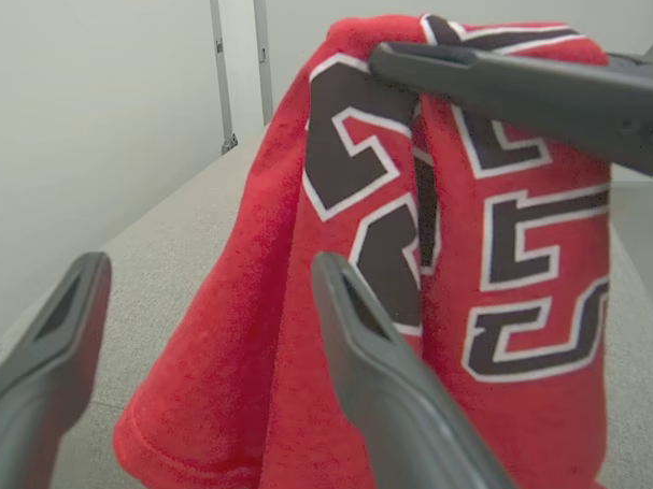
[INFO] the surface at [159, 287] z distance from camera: 0.447 m
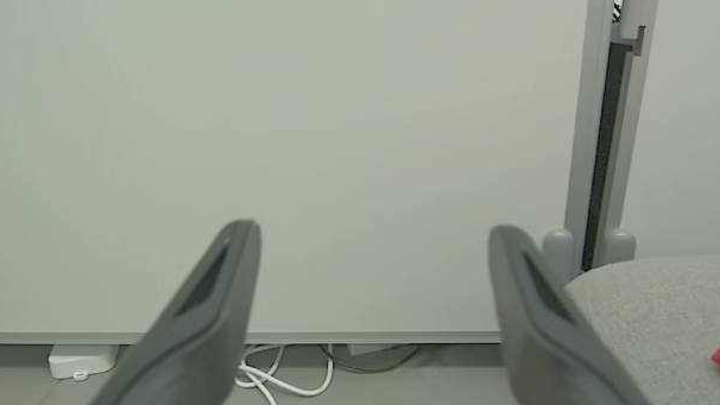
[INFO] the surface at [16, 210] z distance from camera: 0.803 m
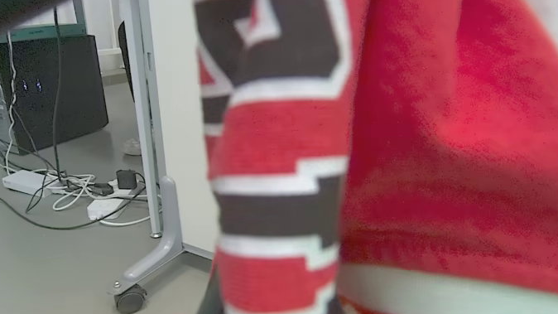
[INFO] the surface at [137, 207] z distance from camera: 1.293 m
